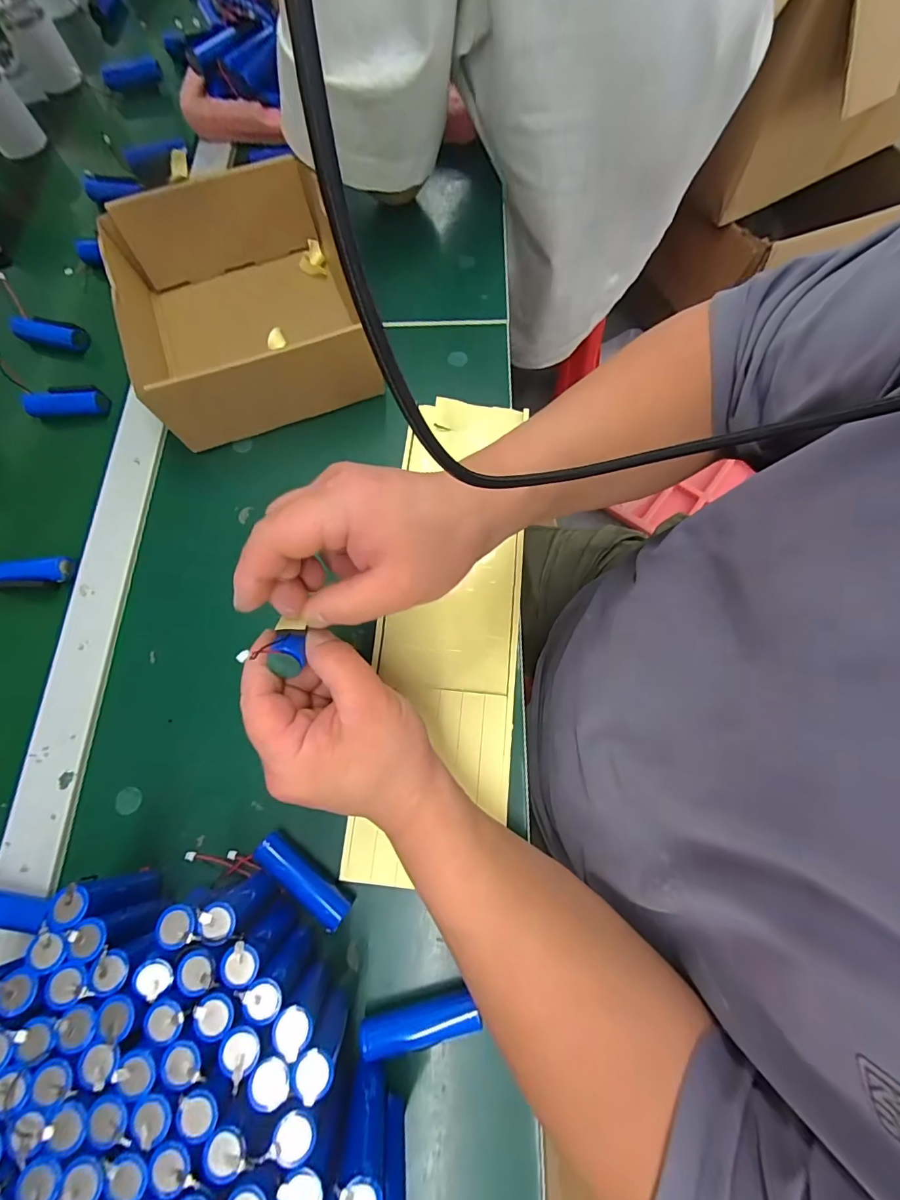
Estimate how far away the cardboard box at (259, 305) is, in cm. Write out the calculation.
Edges: (191, 178), (272, 431)
Actual size ≈ 22.5 cm
Apparent size = sqrt((272 - 191)^2 + (431 - 178)^2) = 266 px
Focal length ≈ 450 px
Depth = focal length * actual size / apparent size = 450 * 22.5 / 266 = 38.1 cm
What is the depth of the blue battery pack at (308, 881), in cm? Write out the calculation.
Edges: (261, 841), (344, 920)
Actual size ≈ 6.9 cm
Apparent size = sqrt((344 - 261)^2 + (920 - 841)^2) = 115 px
Depth = focal length * actual size / apparent size = 450 * 6.9 / 115 = 27.0 cm
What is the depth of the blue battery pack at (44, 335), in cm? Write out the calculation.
Edges: (9, 327), (89, 342)
Actual size ≈ 7.6 cm
Apparent size = sqrt((89 - 9)^2 + (342 - 327)^2) = 81 px
Depth = focal length * actual size / apparent size = 450 * 7.6 / 81 = 42.2 cm
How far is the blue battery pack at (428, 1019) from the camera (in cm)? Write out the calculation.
Edges: (359, 1045), (476, 1008)
Actual size ≈ 6.8 cm
Apparent size = sqrt((476 - 359)^2 + (1045 - 1008)^2) = 123 px
Depth = focal length * actual size / apparent size = 450 * 6.8 / 123 = 24.9 cm
